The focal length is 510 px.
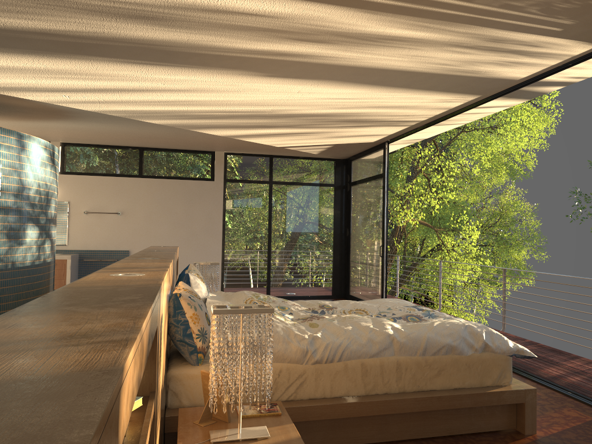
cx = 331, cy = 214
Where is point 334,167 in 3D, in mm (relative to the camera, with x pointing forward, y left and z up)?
(9110, -49, 827)

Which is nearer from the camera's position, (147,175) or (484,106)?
(484,106)

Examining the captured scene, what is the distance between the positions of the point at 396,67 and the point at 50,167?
2.39 metres

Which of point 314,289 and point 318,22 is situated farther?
point 314,289

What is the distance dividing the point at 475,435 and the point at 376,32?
233 cm

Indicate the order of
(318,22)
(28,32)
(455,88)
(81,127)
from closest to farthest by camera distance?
1. (28,32)
2. (318,22)
3. (455,88)
4. (81,127)

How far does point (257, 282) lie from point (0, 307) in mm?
5848

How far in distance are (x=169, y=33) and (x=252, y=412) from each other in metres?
1.72

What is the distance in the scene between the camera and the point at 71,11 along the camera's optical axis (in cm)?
192

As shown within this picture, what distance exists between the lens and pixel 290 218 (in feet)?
29.1

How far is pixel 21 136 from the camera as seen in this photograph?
3.04m

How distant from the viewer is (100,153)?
804 centimetres

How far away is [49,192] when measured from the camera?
3400mm

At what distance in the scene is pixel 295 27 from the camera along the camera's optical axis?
2387 millimetres

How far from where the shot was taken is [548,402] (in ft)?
11.9

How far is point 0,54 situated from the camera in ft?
7.36

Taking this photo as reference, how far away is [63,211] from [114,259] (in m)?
1.04

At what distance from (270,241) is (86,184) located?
302cm

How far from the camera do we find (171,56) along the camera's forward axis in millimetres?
2562

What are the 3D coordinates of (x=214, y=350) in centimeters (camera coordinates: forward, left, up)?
(198, 45, -53)

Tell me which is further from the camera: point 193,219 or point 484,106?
point 193,219

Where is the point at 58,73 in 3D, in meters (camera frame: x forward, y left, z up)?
(2.60, 1.39, 0.72)

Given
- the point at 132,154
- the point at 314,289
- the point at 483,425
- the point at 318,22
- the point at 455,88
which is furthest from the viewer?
the point at 314,289
